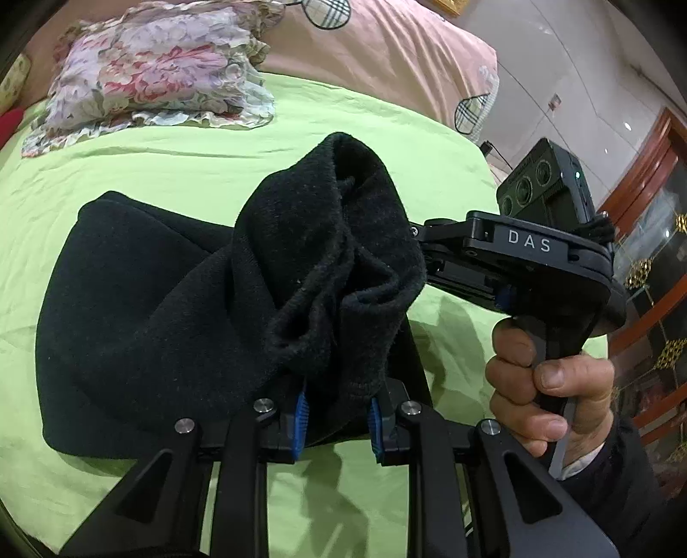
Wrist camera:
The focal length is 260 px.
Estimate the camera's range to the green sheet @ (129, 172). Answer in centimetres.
About 23.0 centimeters.

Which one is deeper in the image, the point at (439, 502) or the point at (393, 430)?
The point at (393, 430).

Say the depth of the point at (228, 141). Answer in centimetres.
About 32.5 centimeters.

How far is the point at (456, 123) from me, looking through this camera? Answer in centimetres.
About 68.1 centimeters.

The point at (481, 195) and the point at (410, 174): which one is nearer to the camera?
The point at (410, 174).

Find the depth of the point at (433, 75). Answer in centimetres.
About 53.7 centimeters.

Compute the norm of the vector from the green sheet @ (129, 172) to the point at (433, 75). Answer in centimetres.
About 76.0 centimeters.

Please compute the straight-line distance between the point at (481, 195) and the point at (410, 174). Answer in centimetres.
About 19.6 centimeters.

